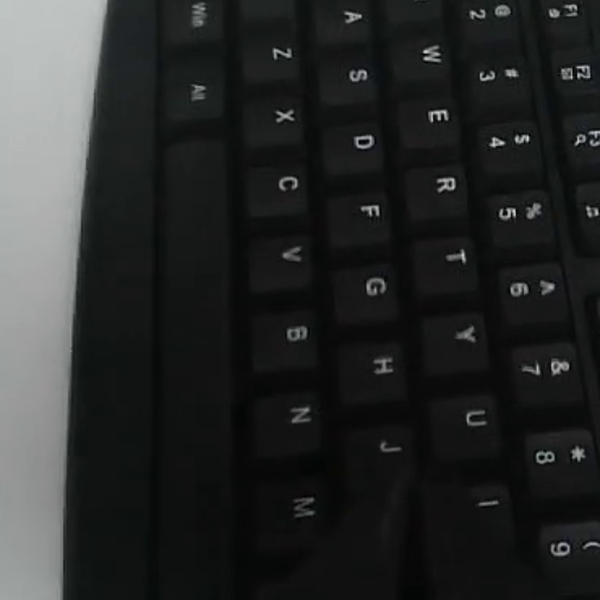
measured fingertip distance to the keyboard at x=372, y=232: 8.7 cm.
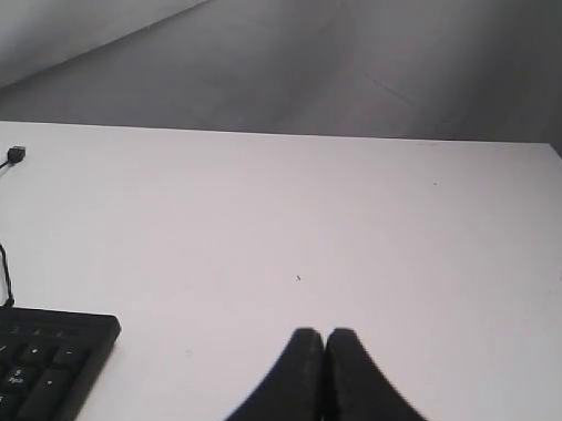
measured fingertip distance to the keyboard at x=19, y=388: 25.0 cm.
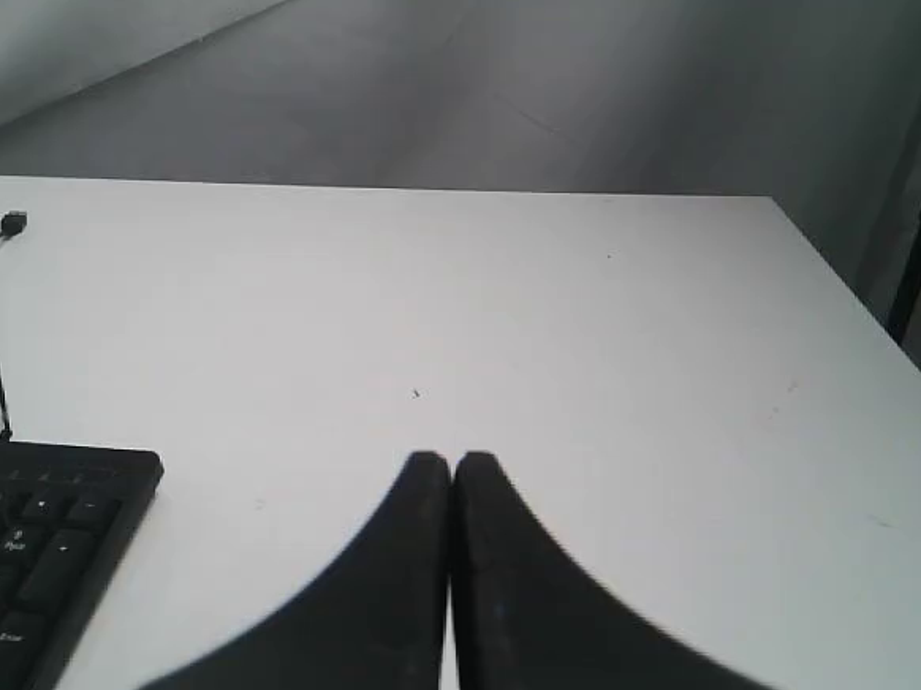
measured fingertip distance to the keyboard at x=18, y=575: 24.5 cm.
